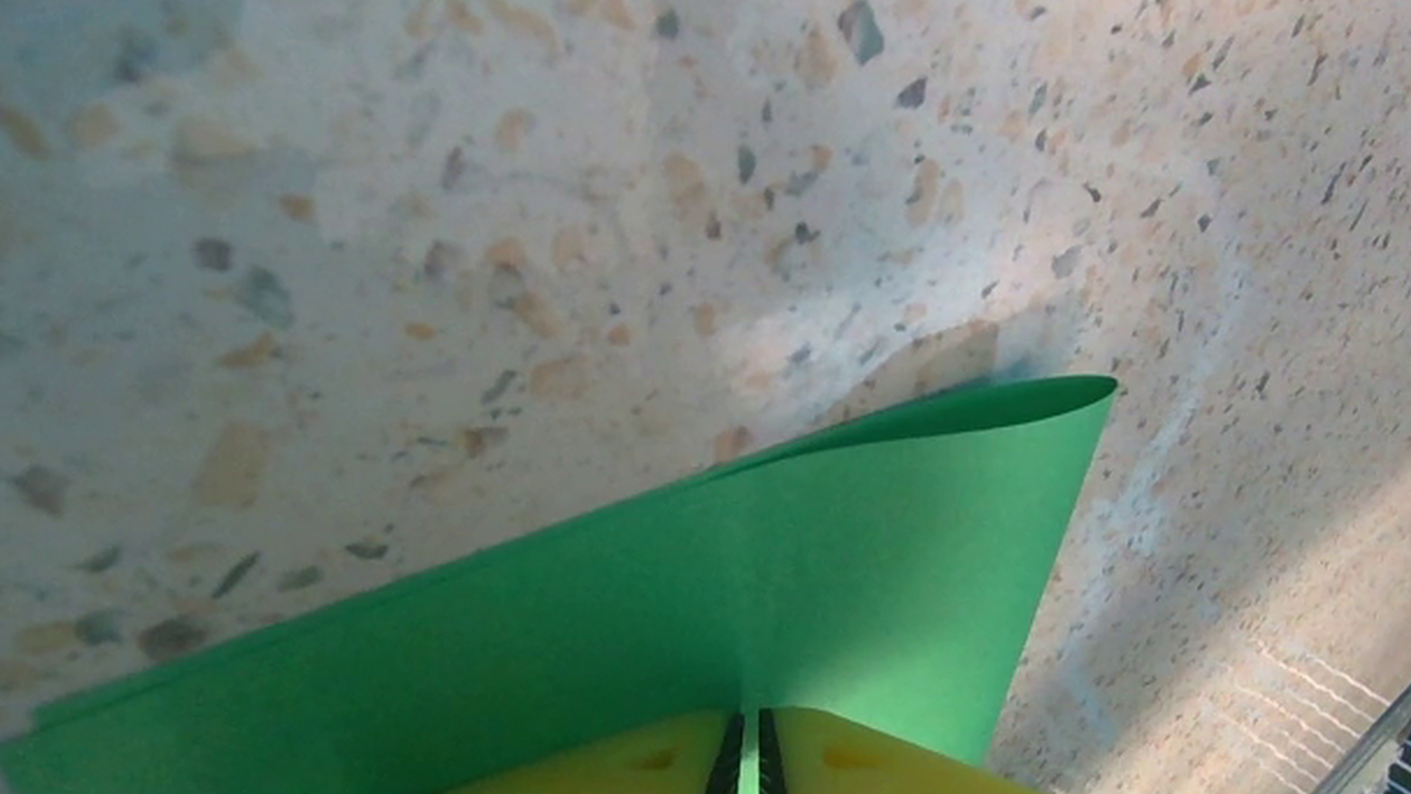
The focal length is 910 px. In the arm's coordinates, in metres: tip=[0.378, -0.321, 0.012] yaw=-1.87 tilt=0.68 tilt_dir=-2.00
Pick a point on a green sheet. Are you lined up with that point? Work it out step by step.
Green sheet: at (852, 572)
Spot straight below the gripper: (741, 744)
Error right in the picture ~ 0.012 m
Error up in the picture ~ 0.017 m
Picture right, in the arm's axes = (cos(yaw), sin(yaw)) = (cos(-1.87), sin(-1.87)) = (-0.295, -0.956)
Picture up, in the arm's axes = (-sin(yaw), cos(yaw)) = (0.956, -0.295)
Move = error right * picture right + error up * picture up = 0.012 * (-0.295, -0.956) + 0.017 * (0.956, -0.295) = (0.013, -0.016) m
New position = tip + move = (0.378, -0.321) + (0.013, -0.016) = (0.391, -0.337) m
Distance to move = sqrt(0.013**2 + (-0.016)**2) = 0.021 m
Lined up (within 0.02 m)? 0.021 >= 0.02, so no
